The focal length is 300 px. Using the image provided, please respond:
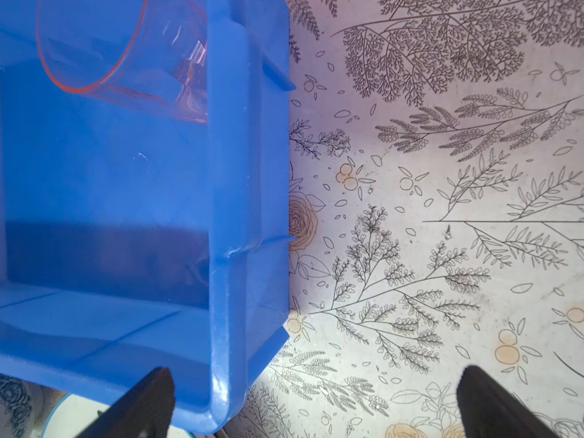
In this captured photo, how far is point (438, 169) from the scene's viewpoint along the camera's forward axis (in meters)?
0.18

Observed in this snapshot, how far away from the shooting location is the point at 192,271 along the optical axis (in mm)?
255

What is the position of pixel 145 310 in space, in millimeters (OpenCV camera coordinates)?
(-116, 69, 254)

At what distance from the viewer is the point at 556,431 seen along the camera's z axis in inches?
6.44

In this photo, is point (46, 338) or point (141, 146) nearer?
point (46, 338)

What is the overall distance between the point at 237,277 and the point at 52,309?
0.23m

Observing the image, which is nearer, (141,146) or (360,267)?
(360,267)

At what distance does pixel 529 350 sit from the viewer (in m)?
0.17

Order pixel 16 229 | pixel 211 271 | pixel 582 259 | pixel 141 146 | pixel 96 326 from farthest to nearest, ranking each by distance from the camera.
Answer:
1. pixel 16 229
2. pixel 141 146
3. pixel 96 326
4. pixel 582 259
5. pixel 211 271

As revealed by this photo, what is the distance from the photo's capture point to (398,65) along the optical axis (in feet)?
0.62

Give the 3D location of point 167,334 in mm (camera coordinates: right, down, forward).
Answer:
(-83, 73, 212)

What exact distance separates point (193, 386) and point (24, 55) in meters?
0.34

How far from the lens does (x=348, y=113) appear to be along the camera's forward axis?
20.4cm

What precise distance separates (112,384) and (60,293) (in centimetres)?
19.3

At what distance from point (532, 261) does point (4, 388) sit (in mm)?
449

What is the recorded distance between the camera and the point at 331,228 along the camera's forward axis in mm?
213

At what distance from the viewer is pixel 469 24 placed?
17.2 centimetres
